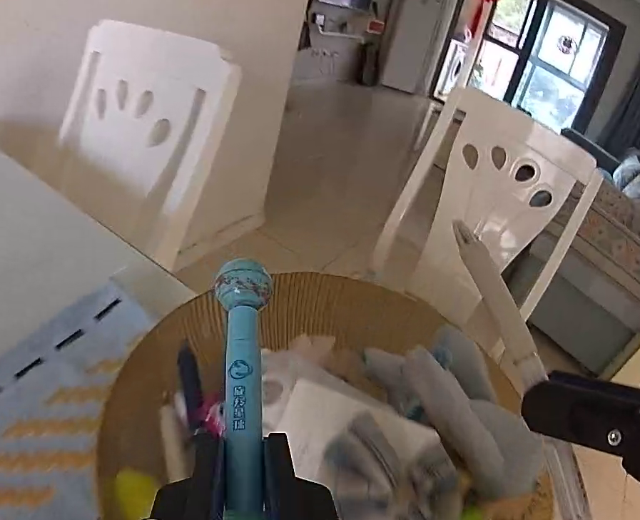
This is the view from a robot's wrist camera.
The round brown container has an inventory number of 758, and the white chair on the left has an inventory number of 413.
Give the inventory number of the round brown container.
The inventory number of the round brown container is 758.
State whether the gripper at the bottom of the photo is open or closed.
The gripper is closed around a light blue pen-like object.
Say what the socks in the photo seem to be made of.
They seem to be made of soft knitted fabric.
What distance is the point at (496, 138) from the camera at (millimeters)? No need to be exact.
864 mm
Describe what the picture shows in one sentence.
A gripper holds a light blue pen-like object above a round brown container of socks and other items, with white chairs and a tiled room behind it.
